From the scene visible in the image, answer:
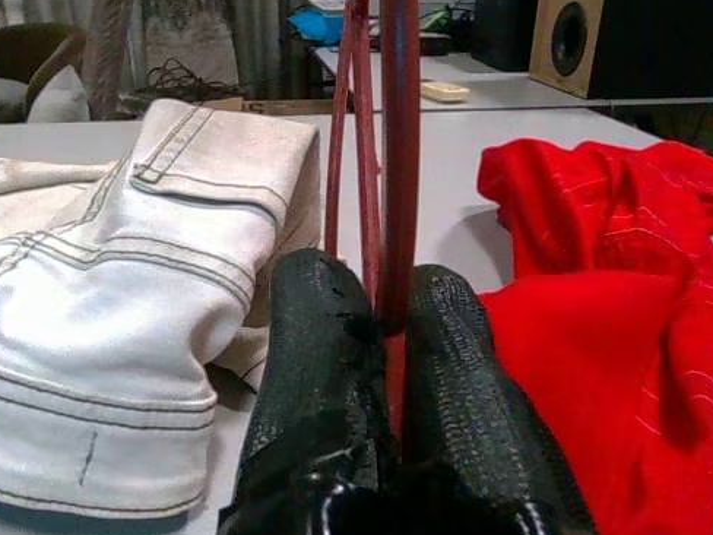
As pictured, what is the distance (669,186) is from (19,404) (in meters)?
0.34

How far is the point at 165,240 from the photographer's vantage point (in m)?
0.20

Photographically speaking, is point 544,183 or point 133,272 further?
point 544,183

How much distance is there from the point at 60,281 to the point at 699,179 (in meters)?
0.51

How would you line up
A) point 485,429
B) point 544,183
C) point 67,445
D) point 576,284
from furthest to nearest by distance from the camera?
point 544,183 > point 576,284 > point 67,445 > point 485,429

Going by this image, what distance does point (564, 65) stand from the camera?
92.7 centimetres

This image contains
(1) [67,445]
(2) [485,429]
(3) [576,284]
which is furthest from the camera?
(3) [576,284]

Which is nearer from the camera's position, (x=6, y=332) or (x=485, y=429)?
(x=485, y=429)

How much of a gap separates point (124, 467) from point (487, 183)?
12.82 inches

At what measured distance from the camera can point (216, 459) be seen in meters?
0.23

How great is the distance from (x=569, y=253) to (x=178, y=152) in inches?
8.08

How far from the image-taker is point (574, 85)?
90.2cm

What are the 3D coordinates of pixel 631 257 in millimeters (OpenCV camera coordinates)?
(129, -4, 281)

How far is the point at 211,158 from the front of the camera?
0.800 ft

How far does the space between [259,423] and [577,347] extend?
187mm

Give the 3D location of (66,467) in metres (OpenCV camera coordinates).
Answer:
(-0.090, 0.062, 0.182)

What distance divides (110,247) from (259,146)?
84mm

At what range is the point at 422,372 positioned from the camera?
7.2 centimetres

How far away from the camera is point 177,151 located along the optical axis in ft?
0.79

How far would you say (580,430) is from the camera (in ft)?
0.64

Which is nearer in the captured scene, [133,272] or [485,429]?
[485,429]

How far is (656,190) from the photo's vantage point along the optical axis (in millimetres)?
332

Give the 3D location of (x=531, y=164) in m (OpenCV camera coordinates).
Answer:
(0.108, -0.064, 0.370)
